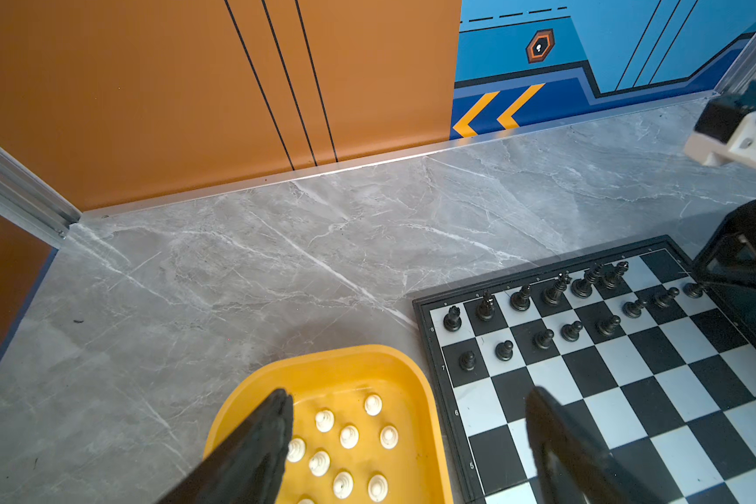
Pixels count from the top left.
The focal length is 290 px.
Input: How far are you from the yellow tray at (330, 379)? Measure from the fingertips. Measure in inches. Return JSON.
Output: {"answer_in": 7.7}
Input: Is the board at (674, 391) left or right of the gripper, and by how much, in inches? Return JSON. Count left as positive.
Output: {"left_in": -9.2}
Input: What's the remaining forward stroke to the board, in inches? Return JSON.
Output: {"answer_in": 4.3}
